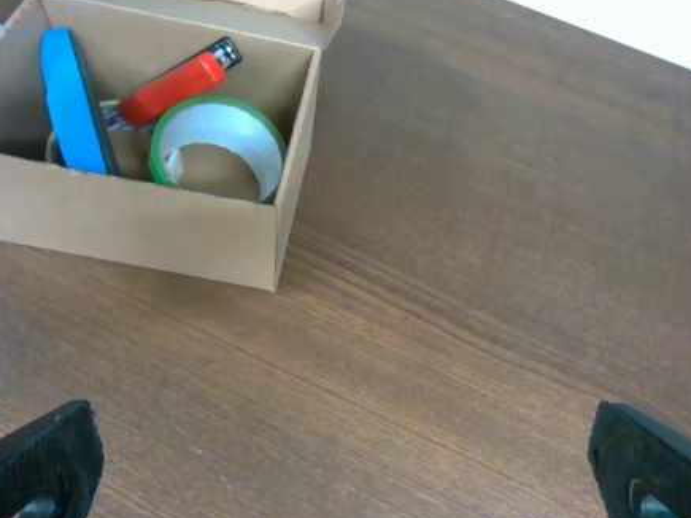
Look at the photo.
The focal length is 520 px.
Prompt: From the spot where the gripper fingertips meet, where is the blue tape roll? I want three numbers in millimeters, along the camera axes x forward, y right, z down.
Response: [215, -165, -107]

